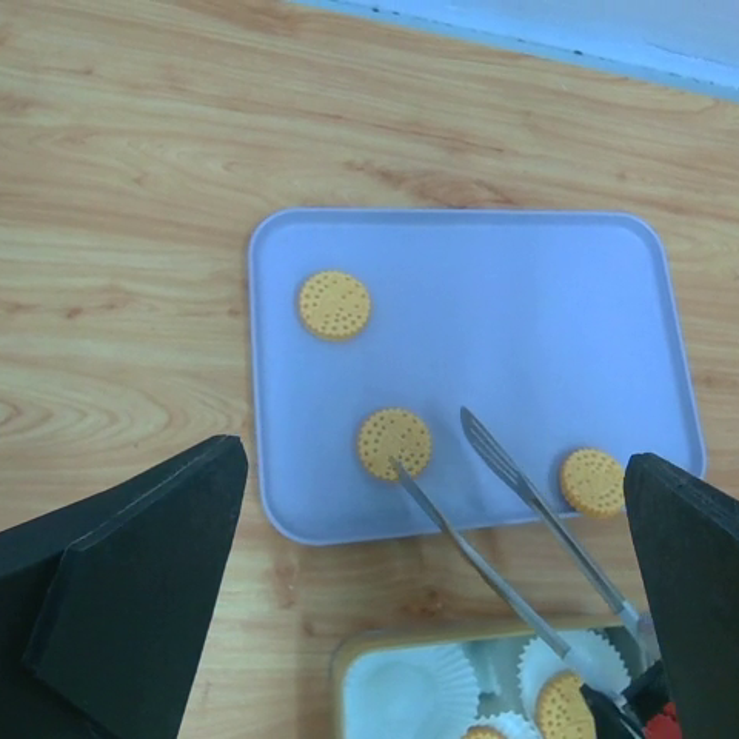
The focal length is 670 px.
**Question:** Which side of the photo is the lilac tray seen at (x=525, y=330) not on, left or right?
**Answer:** Left.

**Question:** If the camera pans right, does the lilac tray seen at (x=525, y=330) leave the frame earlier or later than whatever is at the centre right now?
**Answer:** Later.

